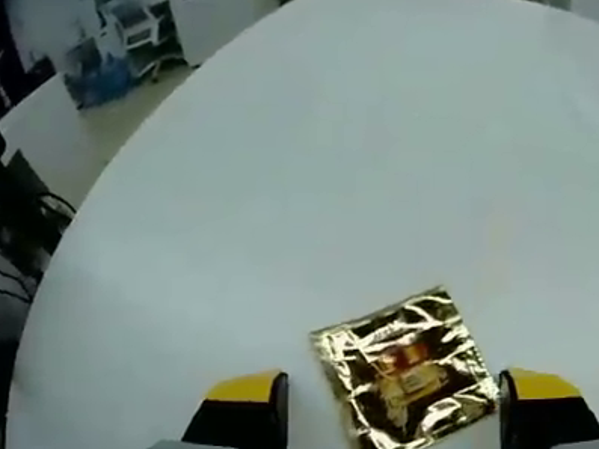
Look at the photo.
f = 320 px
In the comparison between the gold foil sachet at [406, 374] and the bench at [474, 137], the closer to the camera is the gold foil sachet.
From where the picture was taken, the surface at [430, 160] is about 18.5 cm away.
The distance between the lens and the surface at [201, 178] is 22.4 cm.
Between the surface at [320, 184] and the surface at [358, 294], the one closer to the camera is the surface at [358, 294].
